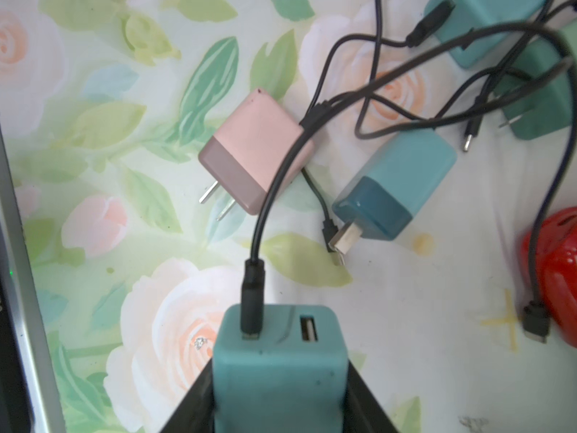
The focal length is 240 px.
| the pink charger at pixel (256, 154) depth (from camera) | 10.9 cm. |
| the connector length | 2.2 cm. |
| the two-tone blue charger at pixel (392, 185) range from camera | 9.6 cm. |
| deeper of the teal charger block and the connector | The connector. |
